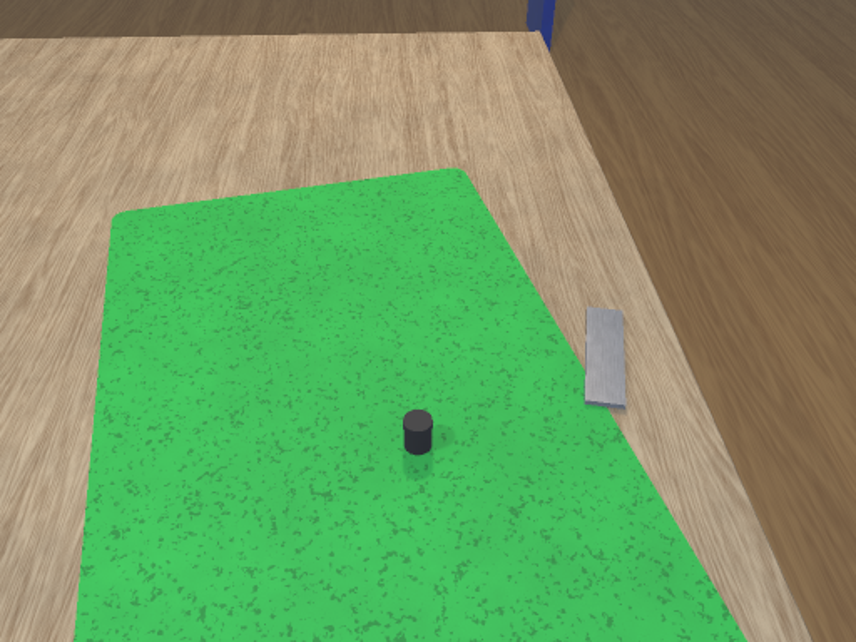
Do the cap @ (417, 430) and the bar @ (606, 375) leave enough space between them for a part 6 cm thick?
yes
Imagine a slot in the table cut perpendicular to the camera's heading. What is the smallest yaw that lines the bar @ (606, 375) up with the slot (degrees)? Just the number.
80
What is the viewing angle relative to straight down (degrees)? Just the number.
49
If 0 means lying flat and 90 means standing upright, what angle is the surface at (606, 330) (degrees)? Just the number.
0
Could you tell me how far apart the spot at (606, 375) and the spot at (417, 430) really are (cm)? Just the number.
16
